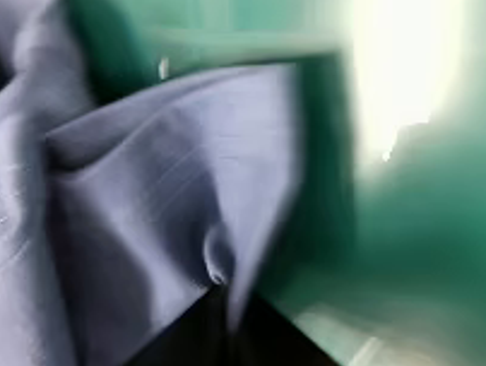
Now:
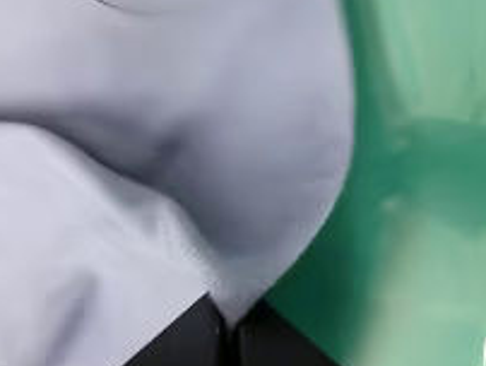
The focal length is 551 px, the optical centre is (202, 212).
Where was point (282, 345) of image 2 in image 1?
on the gripper
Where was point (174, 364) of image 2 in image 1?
on the gripper
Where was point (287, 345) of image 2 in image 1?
on the gripper
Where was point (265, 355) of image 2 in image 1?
on the gripper
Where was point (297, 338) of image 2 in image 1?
on the gripper
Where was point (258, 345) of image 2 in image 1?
on the gripper
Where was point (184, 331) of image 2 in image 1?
on the gripper
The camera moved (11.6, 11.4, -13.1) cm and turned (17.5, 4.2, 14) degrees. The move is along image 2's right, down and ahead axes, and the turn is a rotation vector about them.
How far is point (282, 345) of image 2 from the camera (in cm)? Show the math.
Same point in image 1: it moves with the camera, so can't triangulate
Estimated depth ≈ 12.0 cm
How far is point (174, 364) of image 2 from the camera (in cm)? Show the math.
Same point in image 1: it moves with the camera, so can't triangulate
Estimated depth ≈ 11.1 cm
